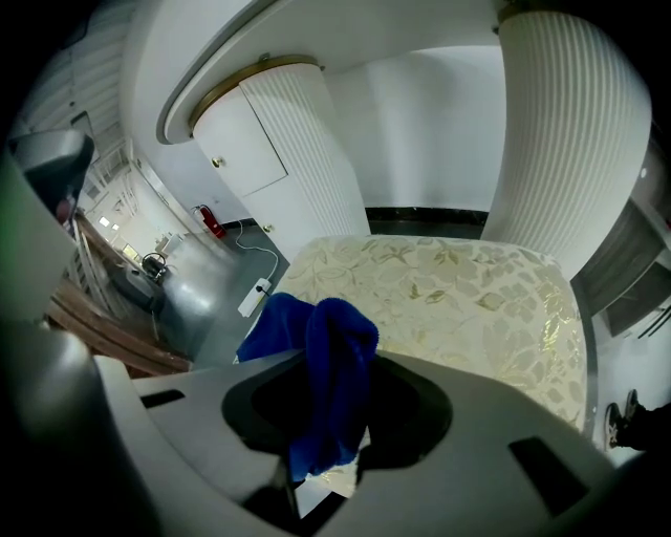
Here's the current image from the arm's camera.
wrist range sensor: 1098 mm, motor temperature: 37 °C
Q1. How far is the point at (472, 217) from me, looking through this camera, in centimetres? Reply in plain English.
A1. Along the camera's viewing axis, the point at (472, 217) is 61.6 cm out.

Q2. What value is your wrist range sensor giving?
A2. 1098 mm

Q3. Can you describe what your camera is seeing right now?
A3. A gripper holds a blue cloth over a surface with a cream and gold leaf pattern, with white ribbed cabinets against a wall behind it and a cluttered room off to the left.

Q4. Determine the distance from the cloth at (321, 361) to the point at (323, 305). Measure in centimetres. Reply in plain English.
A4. Measured point to point, the cloth at (321, 361) and the point at (323, 305) are 3.3 cm apart.

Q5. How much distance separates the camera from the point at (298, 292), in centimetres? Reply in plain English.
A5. In this image, the depth of the point at (298, 292) is roughly 16.5 cm.

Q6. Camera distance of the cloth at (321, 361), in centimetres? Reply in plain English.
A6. Judging by eye, the cloth at (321, 361) is 8.3 cm from the camera.

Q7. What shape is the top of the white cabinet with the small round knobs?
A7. Its top has a rounded, curved edge.

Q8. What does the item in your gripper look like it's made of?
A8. It looks like soft, fuzzy fabric.

